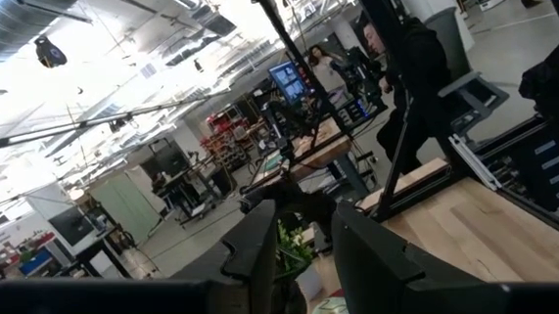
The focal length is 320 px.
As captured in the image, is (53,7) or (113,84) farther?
(113,84)

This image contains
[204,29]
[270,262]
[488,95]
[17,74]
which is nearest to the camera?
[270,262]

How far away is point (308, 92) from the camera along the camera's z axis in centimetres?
320.3

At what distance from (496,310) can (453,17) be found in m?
2.531

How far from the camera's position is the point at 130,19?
4.074m

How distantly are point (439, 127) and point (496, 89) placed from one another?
168.6 centimetres

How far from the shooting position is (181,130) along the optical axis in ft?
17.444

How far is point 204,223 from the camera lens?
5.272 meters

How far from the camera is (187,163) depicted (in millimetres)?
5340

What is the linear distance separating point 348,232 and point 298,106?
303.4 cm

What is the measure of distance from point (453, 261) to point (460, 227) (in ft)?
0.325

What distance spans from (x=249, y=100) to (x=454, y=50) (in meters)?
3.775

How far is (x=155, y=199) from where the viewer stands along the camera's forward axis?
510.8cm

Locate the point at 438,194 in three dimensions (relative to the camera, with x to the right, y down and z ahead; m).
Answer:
(0.398, 0.094, 0.790)

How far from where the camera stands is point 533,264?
473 millimetres

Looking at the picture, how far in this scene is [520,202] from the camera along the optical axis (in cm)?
59.7

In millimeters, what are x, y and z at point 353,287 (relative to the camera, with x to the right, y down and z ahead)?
(20, 34, 83)

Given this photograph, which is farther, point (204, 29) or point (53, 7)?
point (204, 29)

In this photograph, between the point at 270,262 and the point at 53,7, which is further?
the point at 53,7

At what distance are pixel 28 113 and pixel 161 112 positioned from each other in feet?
5.916

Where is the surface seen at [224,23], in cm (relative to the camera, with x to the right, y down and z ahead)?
(-89.0, -215.9, 516.7)

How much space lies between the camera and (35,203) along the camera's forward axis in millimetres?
4212

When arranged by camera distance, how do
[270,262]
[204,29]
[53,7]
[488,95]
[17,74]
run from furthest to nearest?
[204,29], [17,74], [53,7], [488,95], [270,262]
